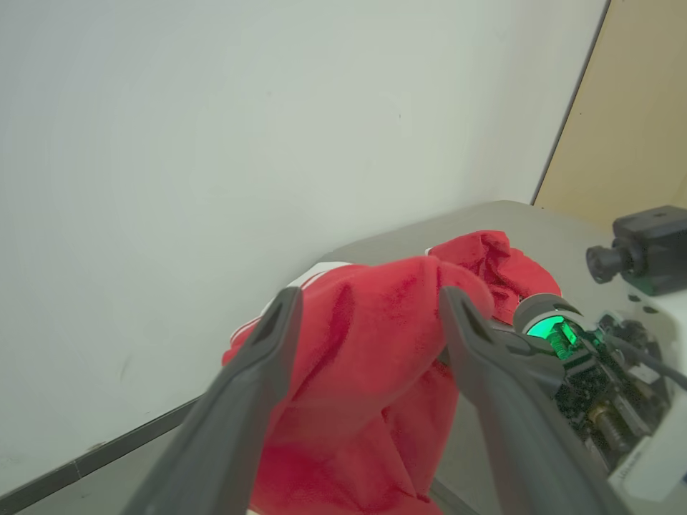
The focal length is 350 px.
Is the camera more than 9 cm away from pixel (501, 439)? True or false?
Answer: False
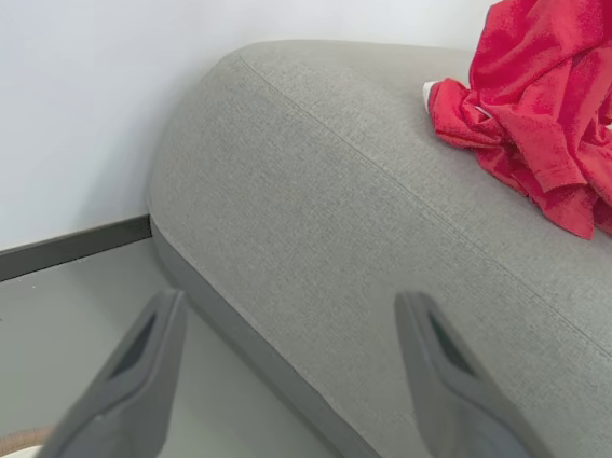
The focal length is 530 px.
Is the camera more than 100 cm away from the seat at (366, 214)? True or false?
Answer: False
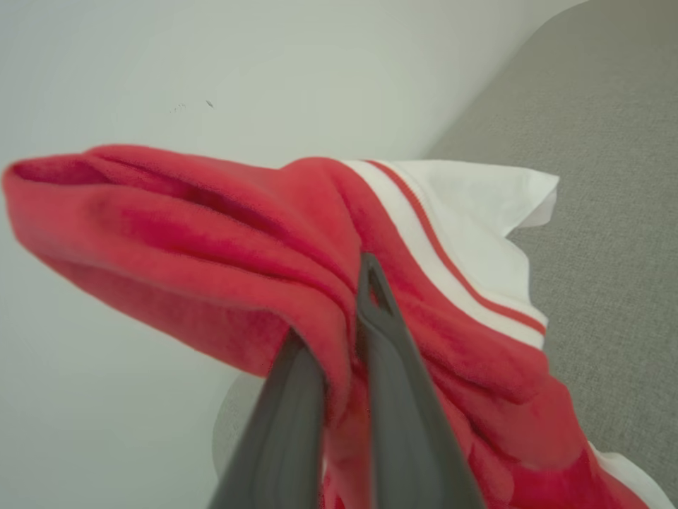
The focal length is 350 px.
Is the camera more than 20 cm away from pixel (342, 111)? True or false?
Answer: True
